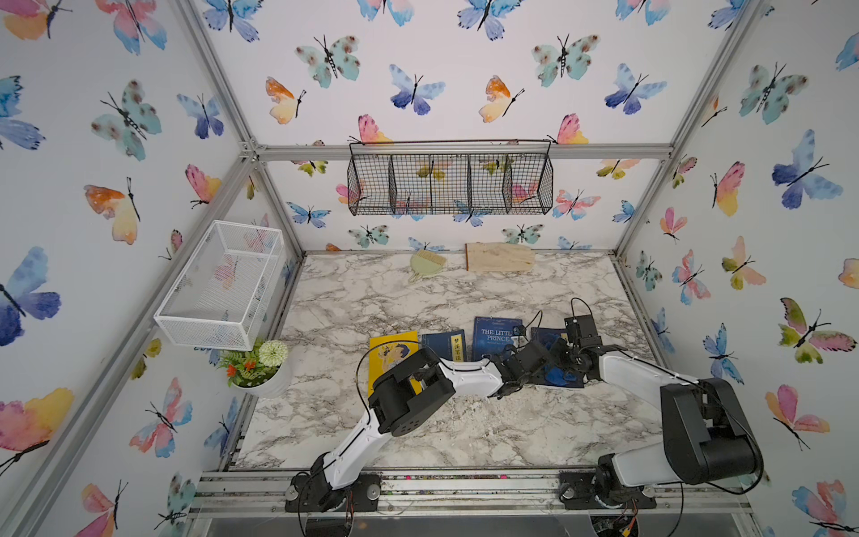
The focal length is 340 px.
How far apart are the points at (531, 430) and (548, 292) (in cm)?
45.6
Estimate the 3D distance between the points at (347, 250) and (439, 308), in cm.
45.2
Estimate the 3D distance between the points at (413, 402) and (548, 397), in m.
0.502
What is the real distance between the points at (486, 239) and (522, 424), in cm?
64.5
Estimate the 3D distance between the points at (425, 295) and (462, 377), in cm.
55.1
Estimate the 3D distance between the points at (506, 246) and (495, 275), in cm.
14.5
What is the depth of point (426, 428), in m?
0.848
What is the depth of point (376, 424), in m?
0.560
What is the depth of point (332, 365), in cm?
95.3
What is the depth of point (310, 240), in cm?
123.9
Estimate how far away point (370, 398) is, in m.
0.577
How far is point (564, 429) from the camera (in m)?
0.847
